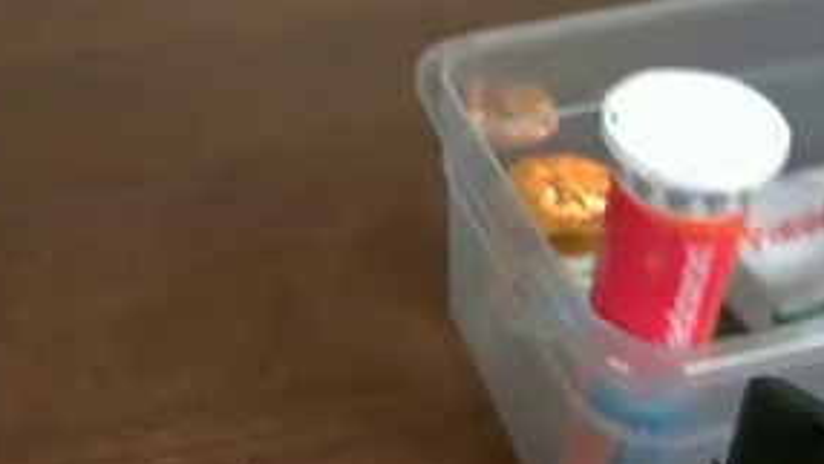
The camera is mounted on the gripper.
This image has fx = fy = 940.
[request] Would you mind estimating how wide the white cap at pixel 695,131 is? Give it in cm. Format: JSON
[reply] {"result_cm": 3.5}
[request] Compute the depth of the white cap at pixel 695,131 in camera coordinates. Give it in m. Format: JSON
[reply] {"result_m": 0.183}
